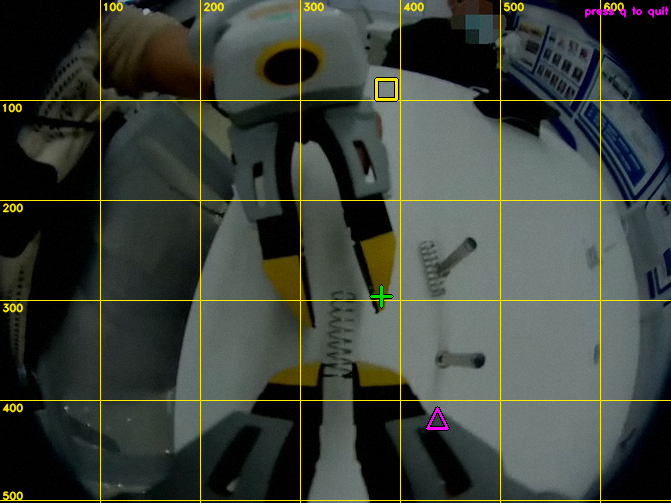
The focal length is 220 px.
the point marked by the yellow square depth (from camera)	352 millimetres
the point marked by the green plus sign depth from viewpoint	123 millimetres
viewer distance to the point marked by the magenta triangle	50 millimetres
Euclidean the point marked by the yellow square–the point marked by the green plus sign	445 millimetres
